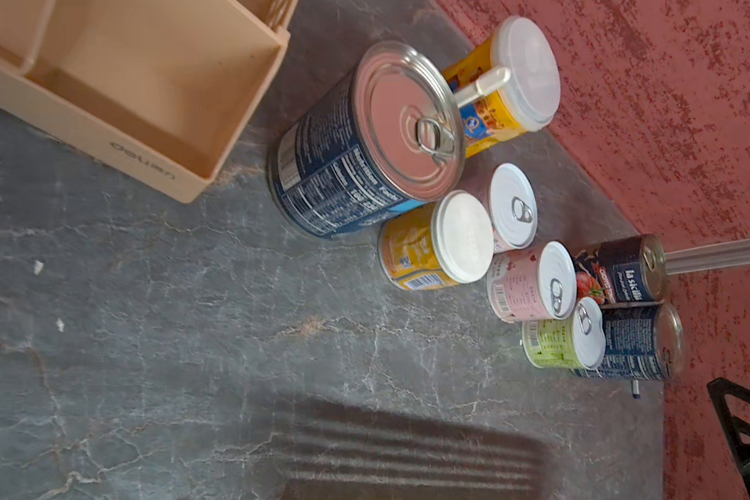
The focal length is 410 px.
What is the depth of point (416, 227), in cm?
31.4
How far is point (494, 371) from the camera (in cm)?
43.8
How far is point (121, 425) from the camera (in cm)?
22.3
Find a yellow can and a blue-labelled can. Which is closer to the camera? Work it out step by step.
Yellow can: pixel (436, 242), depth ≈ 29.9 cm
Blue-labelled can: pixel (367, 159), depth ≈ 21.6 cm
Depths: 21.6 < 29.9
Closer: blue-labelled can
